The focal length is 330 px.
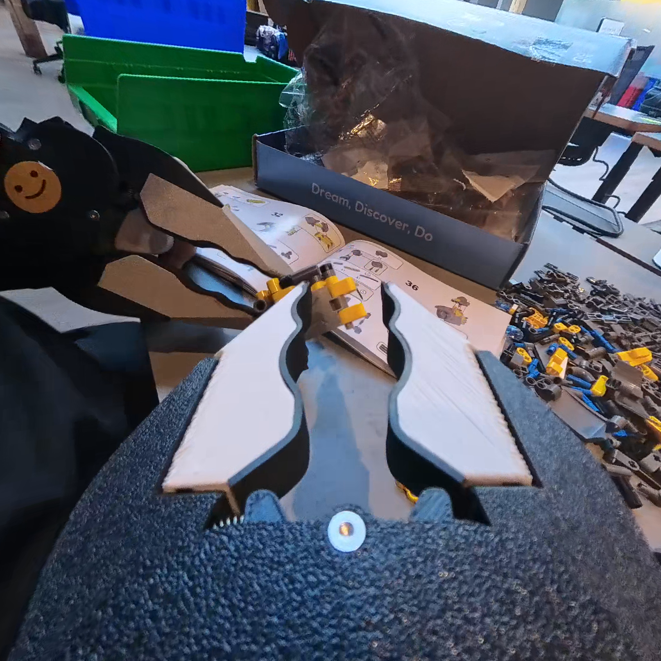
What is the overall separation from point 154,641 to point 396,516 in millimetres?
149

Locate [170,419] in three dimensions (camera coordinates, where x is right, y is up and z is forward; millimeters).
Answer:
(-36, -20, 78)

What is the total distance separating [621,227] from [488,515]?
64.7 cm

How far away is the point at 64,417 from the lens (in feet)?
0.534

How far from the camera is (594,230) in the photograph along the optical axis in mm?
480

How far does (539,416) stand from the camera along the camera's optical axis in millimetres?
74

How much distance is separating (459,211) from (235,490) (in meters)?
0.367

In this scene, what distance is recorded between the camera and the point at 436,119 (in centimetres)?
37.6

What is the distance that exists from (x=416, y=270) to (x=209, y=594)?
0.295 m

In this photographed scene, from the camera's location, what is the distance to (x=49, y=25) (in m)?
3.887

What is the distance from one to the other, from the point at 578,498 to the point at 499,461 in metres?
0.014

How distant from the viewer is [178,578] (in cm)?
4.9

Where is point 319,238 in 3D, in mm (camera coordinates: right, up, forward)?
(-8, 90, 319)

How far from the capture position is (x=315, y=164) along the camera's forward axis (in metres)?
0.353

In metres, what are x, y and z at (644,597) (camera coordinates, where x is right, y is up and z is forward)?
(0.046, -0.039, 0.047)

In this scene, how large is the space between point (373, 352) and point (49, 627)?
0.651ft

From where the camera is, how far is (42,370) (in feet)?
0.565

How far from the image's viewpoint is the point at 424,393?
0.266 feet
